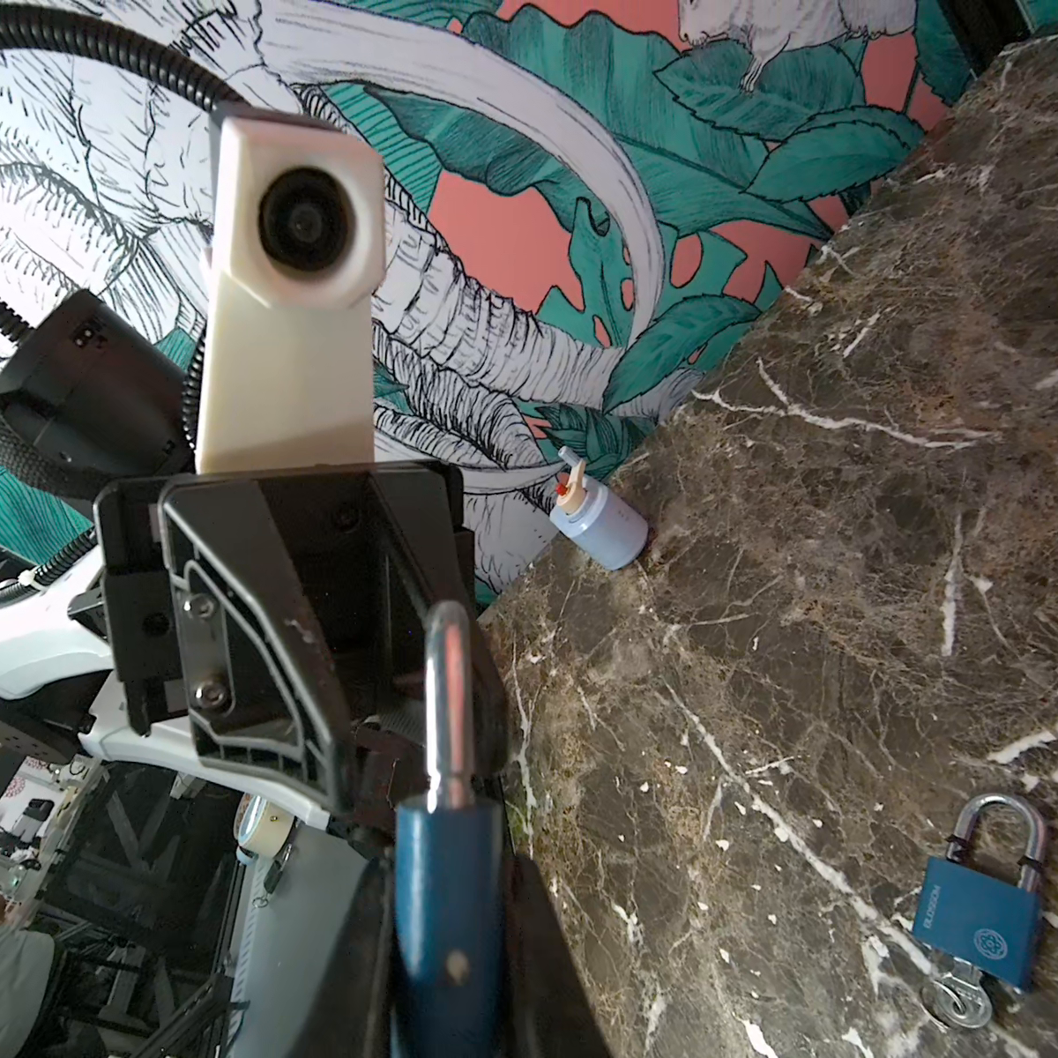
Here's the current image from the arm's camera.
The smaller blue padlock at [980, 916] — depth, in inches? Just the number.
9.7
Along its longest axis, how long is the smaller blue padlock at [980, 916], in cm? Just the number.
7.1
